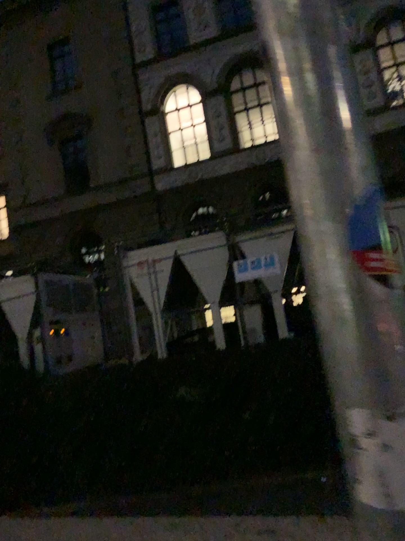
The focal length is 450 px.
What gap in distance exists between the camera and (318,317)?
38 cm

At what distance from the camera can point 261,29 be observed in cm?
43

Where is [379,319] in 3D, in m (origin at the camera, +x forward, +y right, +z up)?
(0.34, 0.14, -0.04)

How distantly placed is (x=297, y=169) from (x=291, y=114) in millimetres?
47

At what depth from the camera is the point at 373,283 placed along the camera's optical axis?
1.15 feet

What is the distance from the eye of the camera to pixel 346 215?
0.36 m

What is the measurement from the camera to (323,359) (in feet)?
1.28

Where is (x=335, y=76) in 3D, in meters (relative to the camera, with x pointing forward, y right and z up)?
(0.38, 0.11, 0.16)

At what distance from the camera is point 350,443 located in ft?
1.17

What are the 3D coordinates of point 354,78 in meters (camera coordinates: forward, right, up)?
(0.38, 0.13, 0.16)

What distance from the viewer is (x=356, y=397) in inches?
13.7

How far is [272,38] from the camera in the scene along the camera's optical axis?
41 cm

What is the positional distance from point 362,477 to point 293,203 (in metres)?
0.23

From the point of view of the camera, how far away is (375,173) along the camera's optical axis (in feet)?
1.21
